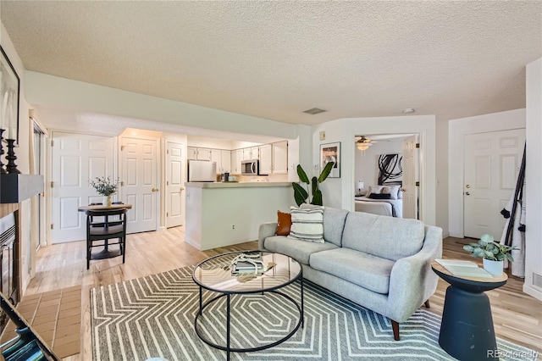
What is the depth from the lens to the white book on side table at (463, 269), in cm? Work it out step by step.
Opposite edges: (435, 259), (492, 276)
True size across the line of sight ≈ 40.4 cm
Size in pixels = √((492 − 435)² + (276 − 259)²) = 59 px
Focal length ≈ 250 px
Depth = focal length × true size ÷ size in pixels = 250 × 40.4 ÷ 59 = 171.2 cm
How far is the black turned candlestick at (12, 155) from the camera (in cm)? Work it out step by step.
Opposite edges: (8, 139), (14, 173)
True size across the line of sight ≈ 22.8 cm
Size in pixels = √((14 − 8)² + (173 − 139)²) = 35 px
Depth = focal length × true size ÷ size in pixels = 250 × 22.8 ÷ 35 = 162.9 cm
